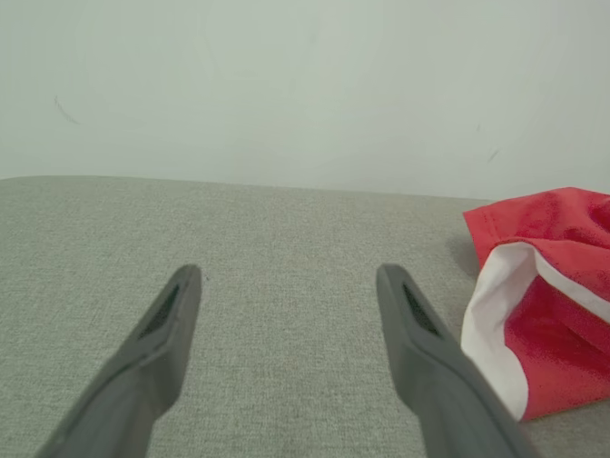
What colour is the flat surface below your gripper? The flat surface is grey.
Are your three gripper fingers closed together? No, only two gripper fingers are visible, and they are apart.
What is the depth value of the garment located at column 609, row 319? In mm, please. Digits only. 206
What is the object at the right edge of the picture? It is a loosely folded piece of red and white fabric, possibly a garment.
